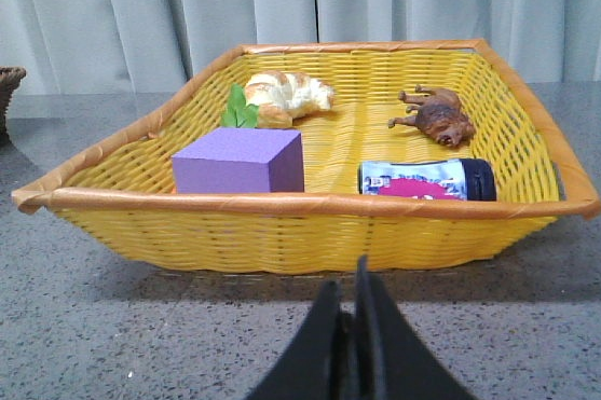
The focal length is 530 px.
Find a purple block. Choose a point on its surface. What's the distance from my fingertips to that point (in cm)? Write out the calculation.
Where the fingertips would meet: at (355, 319), depth ≈ 11.7 cm
Purple block: at (231, 160), depth ≈ 29.8 cm
Forward = object depth - fingertip depth = 29.8 - 11.7 = 18.1 cm
Right of the fingertips ≈ -6.5 cm
Down from the fingertips ≈ -4.0 cm
Straight-line distance = √(forward² + right² + down²) = √(18.1² + (-6.5)² + (-4.0)²) = 19.6 cm
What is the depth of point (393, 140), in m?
0.508
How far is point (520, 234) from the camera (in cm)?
26.9
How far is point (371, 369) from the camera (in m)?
0.080
